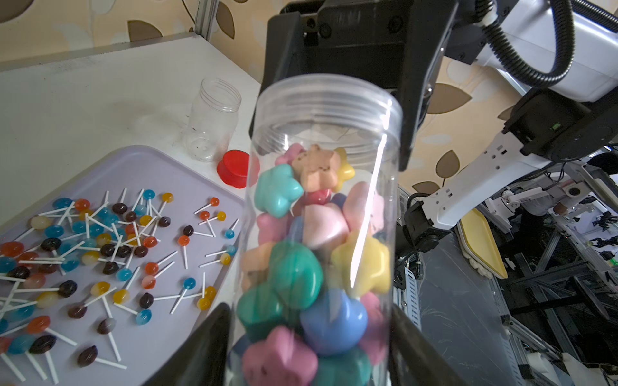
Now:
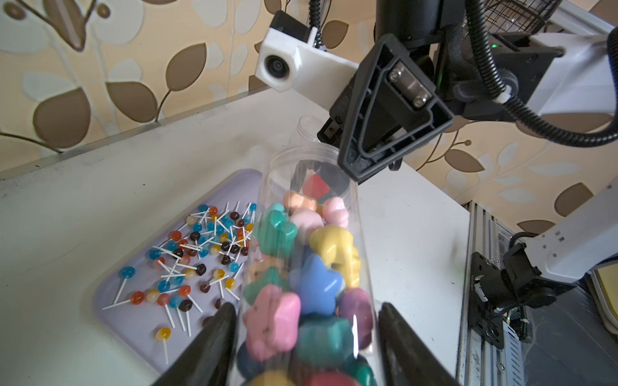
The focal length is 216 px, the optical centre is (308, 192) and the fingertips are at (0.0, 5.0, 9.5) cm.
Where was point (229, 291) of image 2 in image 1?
[119, 307]
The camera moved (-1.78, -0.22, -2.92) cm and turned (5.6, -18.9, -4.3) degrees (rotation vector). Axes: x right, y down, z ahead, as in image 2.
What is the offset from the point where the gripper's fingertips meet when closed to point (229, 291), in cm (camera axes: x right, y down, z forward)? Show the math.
Match in image 1: (119, 307)
Lens distortion: small
With the camera's turn undone = (119, 307) rotated by (-5.6, 18.9, 4.3) degrees = (207, 299)
Disparity in x = 207 − 229 = -22 px
Pixels from centre = 207 − 308 = -101 px
Depth = (focal length × move right − pixels from centre × move ahead) / disparity = (216 × (-1.78) − (-101) × (-2.92)) / (-22) = (-384.48 − 294.92) / (-22) = -679.4 / (-22) = 30.9 cm
Right of the camera ≈ -11.4 cm
Down from the camera ≈ 13.4 cm
Offset = (right, down, depth) − fingertips = (-11.4, 13.4, 30.9) − (0.0, 5.0, 9.5) = (-11.4, 8.4, 21.4) cm
Would closing now pinch that exact spot? no
